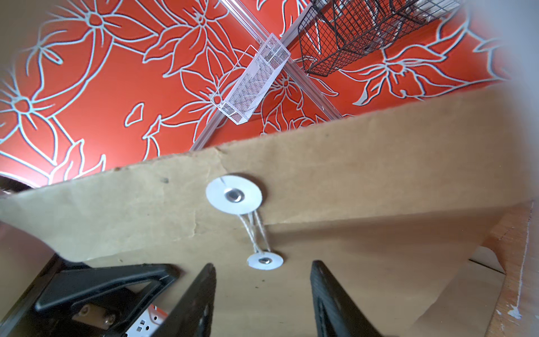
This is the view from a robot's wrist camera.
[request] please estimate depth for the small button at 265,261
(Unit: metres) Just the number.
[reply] 0.129
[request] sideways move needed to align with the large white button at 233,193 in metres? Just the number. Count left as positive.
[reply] 0.016
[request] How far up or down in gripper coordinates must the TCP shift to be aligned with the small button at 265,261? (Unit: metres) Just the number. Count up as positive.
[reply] -0.025
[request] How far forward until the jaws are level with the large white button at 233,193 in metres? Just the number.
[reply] 0.015
